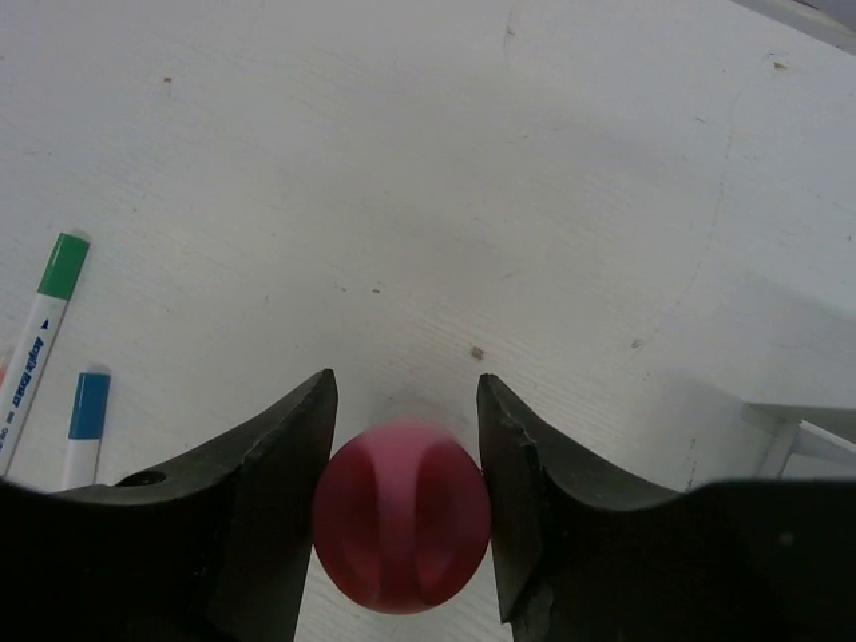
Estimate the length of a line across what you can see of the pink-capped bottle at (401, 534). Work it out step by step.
Actual size ≈ 4.0 cm
Edge pixels: (401, 420), (401, 613)
Size in the image = 613 - 420 = 193 px
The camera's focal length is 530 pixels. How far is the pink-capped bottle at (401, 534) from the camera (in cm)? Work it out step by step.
Distance = focal length * actual size / size in the image = 530 * 4.0 / 193 = 11.0 cm
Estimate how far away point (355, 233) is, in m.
0.251
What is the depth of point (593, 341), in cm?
24.2
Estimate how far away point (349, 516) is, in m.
0.112
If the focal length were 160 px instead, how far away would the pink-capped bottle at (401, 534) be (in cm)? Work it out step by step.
Distance = focal length * actual size / size in the image = 160 * 4.0 / 193 = 3.3 cm
